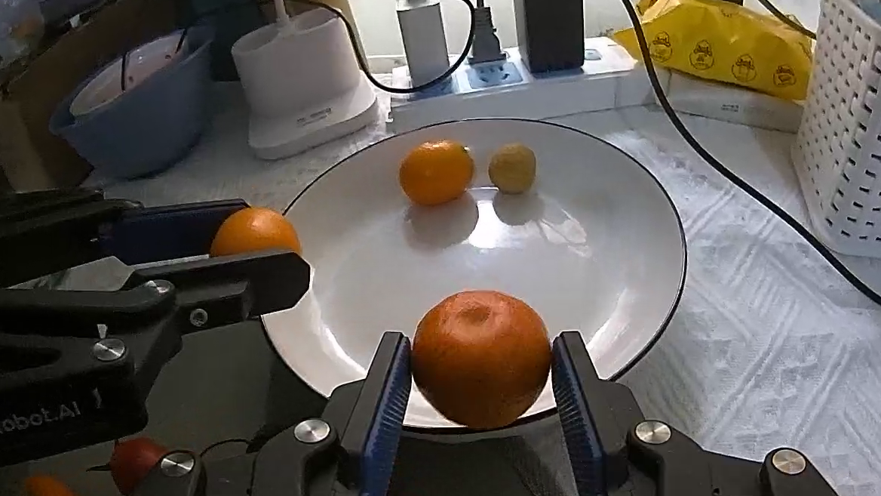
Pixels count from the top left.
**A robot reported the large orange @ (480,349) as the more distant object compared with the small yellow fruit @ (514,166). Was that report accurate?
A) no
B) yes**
A

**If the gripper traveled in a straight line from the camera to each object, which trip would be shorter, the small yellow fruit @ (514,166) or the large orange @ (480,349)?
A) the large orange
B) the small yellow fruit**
A

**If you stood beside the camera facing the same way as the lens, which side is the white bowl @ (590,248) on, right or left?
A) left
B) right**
B

